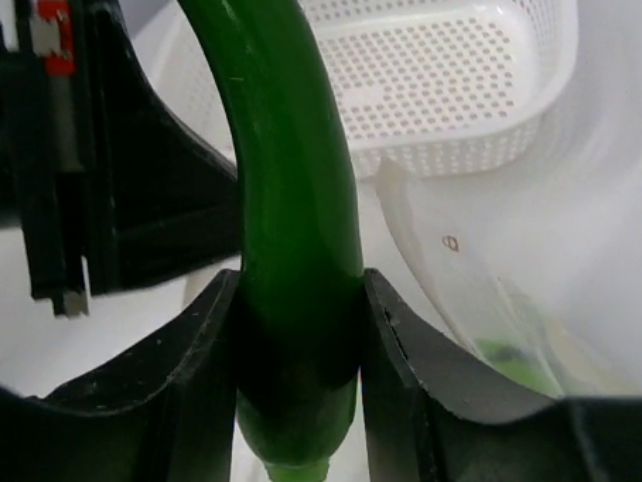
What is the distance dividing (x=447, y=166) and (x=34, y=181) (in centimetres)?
32.9

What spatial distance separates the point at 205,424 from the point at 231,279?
1.83 inches

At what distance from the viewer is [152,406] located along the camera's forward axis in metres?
0.064

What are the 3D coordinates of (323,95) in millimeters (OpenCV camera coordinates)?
(0, -29, 108)

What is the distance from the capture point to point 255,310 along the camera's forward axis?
0.400 ft

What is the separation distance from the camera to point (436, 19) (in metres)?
0.535

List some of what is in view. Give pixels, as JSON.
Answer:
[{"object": "bag", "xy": [465, 280]}]

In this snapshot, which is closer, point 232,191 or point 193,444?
point 193,444

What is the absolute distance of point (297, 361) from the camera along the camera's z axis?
124 mm

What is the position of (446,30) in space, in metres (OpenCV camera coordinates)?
(0.121, -0.204, 0.525)

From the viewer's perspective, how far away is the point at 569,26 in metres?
0.382

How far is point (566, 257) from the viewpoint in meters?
0.394

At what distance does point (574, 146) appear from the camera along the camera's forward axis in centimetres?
43.2

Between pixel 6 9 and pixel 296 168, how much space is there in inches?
3.60

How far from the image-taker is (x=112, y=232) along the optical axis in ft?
0.590

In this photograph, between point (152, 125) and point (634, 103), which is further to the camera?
point (634, 103)

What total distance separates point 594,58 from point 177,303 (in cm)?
41.6

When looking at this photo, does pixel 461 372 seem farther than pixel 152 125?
No
